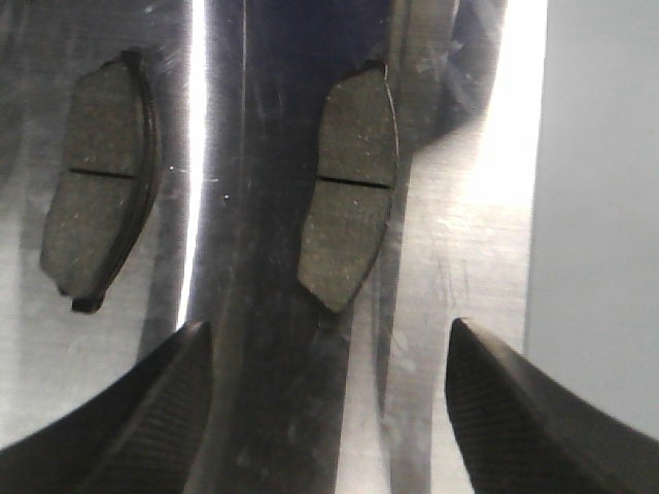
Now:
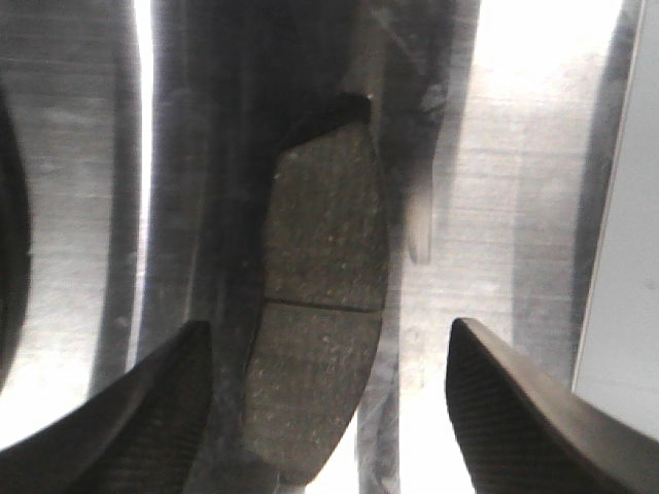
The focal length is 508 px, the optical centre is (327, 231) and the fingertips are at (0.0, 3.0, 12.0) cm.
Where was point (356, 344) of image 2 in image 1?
[375, 206]
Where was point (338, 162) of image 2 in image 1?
[365, 89]
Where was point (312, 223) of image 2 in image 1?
[349, 127]
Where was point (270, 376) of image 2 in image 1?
[318, 228]
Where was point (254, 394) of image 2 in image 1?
[307, 241]
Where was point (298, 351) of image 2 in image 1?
[337, 211]
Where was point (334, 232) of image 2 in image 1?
[362, 132]
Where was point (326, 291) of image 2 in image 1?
[356, 170]
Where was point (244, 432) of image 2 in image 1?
[298, 271]
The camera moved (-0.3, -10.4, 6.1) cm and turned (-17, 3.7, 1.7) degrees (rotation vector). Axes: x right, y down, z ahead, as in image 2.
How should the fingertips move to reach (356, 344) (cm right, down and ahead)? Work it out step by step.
In image 1: (375, 206)
Lens distortion: small
With the camera's turn undone = (375, 206) rotated by (17, -3.7, -1.7) degrees = (341, 47)
Parallax in y = 47 - 344 = -297 px
Pixels from centre = 47 - 231 = -184 px
Depth = (focal length × move down - pixels from centre × move ahead) / parallax = (508 × (-10.4) - (-184) × 6.1) / (-297) = (-5283.2 - (-1122.4)) / (-297) = -4160.8 / (-297) = 14.0 cm
Right of the camera = (x - centre x) × depth / focal length = (356 - 327) × 14.0 / 508 = 0.8 cm
Down from the camera = (y - centre y) × depth / focal length = (344 - 231) × 14.0 / 508 = 3.1 cm
From the fingertips = (right, down, depth) - fingertips = (0.8, 3.1, 14.0) - (0.0, 3.0, 12.0) = (0.8, 0.1, 2.0) cm
Between the fingers? no
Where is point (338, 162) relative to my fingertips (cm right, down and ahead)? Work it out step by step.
In image 1: (365, 89)
Lens distortion: small
With the camera's turn undone = (365, 89) rotated by (17, -3.7, -1.7) degrees = (328, -94)
Parallax in y = -94 - 162 = -256 px
Pixels from centre = -94 - 231 = -325 px
Depth = (focal length × move down - pixels from centre × move ahead) / parallax = (508 × (-10.4) - (-325) × 6.1) / (-256) = (-5283.2 - (-1982.5)) / (-256) = -3300.7 / (-256) = 12.9 cm
Right of the camera = (x - centre x) × depth / focal length = (338 - 327) × 12.9 / 508 = 0.3 cm
Down from the camera = (y - centre y) × depth / focal length = (162 - 231) × 12.9 / 508 = -1.8 cm
From the fingertips = (right, down, depth) - fingertips = (0.3, -1.8, 12.9) - (0.0, 3.0, 12.0) = (0.3, -4.8, 0.9) cm
Between the fingers? no
